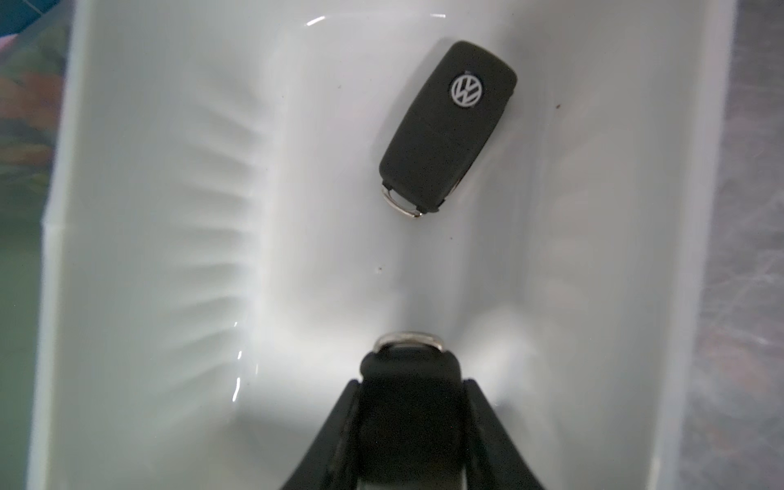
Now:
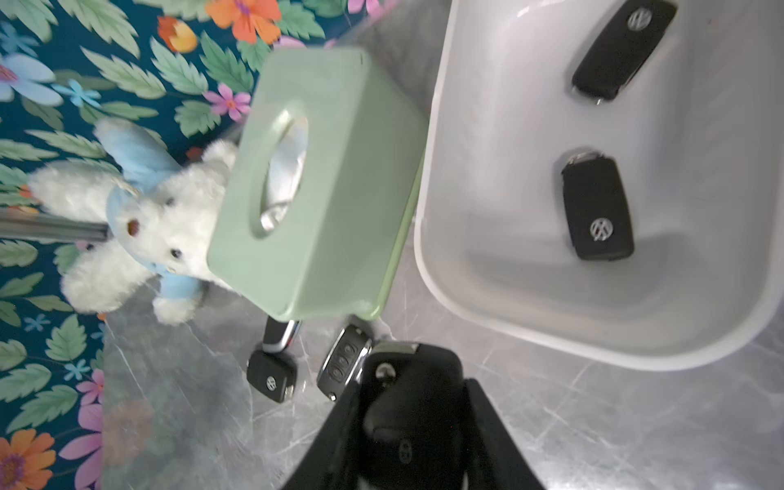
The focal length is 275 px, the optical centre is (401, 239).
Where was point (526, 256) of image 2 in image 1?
hidden
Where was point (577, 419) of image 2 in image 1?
out of view
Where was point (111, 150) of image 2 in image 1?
out of view
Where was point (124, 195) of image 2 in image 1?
out of view
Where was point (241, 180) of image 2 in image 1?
out of view
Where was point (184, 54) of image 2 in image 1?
out of view
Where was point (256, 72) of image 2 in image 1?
out of view
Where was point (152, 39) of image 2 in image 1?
out of view
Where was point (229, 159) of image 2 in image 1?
out of view
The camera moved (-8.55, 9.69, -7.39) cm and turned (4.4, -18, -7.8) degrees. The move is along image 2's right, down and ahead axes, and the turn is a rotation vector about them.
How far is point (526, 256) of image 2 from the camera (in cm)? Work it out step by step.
Match in image 1: hidden, so can't triangulate
Estimated depth ≈ 20.4 cm
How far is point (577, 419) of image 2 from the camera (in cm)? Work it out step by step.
Match in image 1: out of view, so can't triangulate
Estimated depth ≈ 18.0 cm
